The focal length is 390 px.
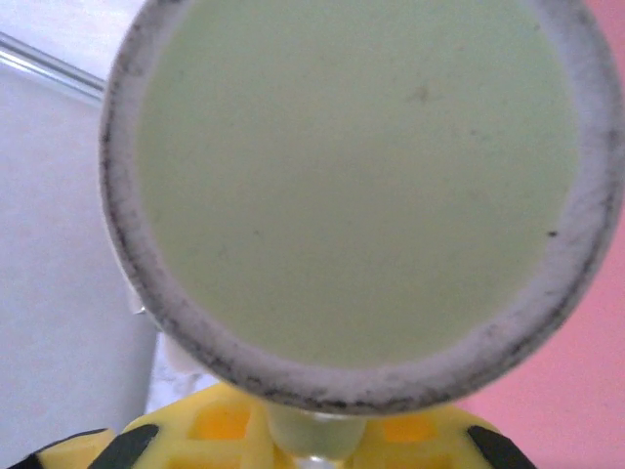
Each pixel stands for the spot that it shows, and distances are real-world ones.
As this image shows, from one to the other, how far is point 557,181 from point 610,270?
24.8 cm

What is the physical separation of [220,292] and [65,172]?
2.458 ft

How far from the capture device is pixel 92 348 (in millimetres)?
651

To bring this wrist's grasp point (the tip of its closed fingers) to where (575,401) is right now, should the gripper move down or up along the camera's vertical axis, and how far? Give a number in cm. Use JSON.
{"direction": "down", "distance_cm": 6.6}

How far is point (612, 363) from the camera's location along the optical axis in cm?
23.0

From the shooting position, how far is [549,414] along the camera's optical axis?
9.73 inches

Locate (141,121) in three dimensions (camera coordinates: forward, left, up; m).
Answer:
(0.052, 0.023, 0.016)

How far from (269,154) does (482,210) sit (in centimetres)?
2.9

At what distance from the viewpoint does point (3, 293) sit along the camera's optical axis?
0.578 meters

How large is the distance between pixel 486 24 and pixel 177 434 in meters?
0.076

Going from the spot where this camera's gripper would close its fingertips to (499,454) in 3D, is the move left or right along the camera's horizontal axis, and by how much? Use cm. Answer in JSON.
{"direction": "right", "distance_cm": 2.7}

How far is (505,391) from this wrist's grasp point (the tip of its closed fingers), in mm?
233

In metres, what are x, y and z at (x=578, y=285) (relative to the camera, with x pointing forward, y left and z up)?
(0.048, -0.034, -0.006)

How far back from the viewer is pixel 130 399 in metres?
0.683

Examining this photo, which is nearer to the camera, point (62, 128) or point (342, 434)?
point (342, 434)

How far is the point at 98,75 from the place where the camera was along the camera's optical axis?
2.238 ft

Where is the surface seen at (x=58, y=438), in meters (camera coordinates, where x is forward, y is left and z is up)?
(0.602, 0.402, -0.317)

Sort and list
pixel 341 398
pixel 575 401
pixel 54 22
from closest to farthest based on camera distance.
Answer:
pixel 341 398
pixel 575 401
pixel 54 22

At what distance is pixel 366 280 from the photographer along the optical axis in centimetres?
4.9

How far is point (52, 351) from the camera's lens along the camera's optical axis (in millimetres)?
611

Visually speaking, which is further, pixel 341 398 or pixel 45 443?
pixel 45 443

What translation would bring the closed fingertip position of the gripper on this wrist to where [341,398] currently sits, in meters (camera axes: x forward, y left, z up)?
(-0.047, -0.003, 0.017)

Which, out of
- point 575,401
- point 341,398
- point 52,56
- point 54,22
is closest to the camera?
point 341,398

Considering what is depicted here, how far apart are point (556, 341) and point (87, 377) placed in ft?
2.249

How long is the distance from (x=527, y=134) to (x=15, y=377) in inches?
29.29

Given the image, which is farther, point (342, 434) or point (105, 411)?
point (105, 411)

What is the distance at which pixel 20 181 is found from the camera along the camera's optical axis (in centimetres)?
61.3
